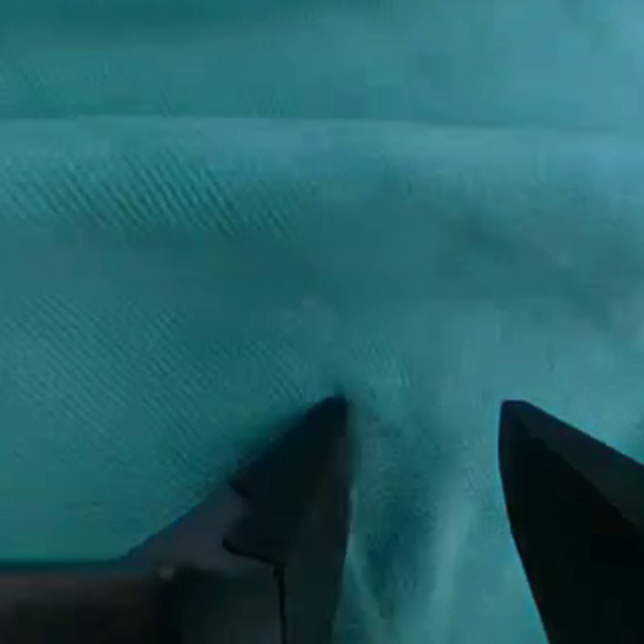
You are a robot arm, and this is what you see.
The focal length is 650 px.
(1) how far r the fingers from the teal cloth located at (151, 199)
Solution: 6 cm
